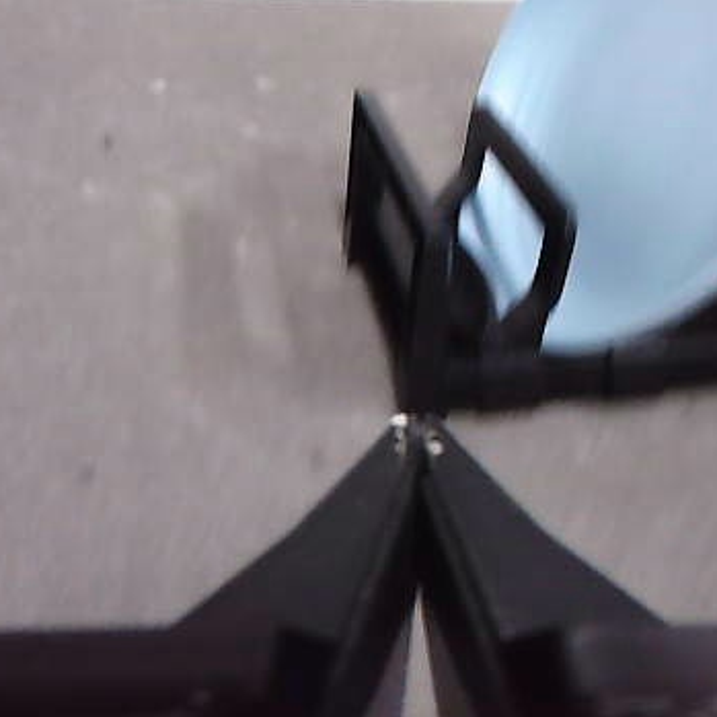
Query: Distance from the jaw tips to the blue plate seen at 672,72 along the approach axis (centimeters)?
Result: It's 25.5cm.
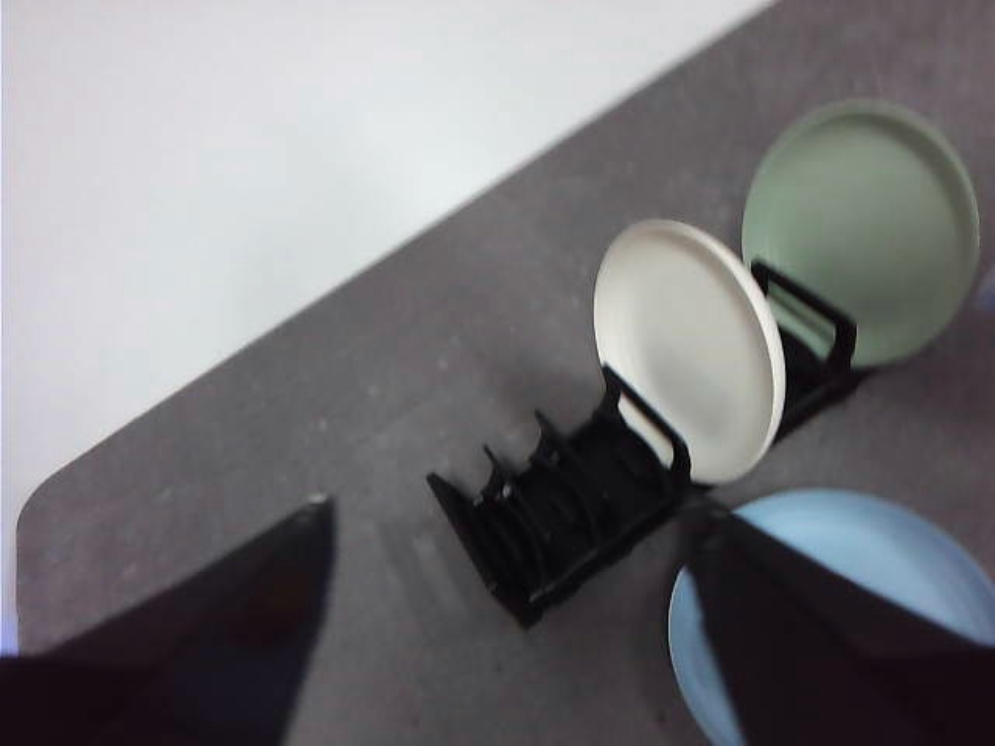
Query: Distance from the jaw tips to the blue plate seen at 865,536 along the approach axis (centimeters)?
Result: It's 31.0cm.
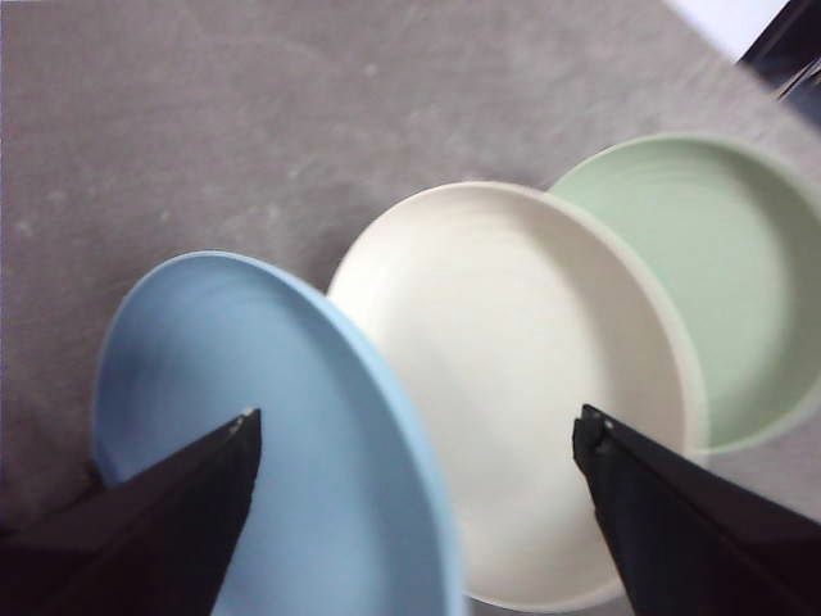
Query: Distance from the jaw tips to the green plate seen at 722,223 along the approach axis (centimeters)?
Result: It's 25.2cm.
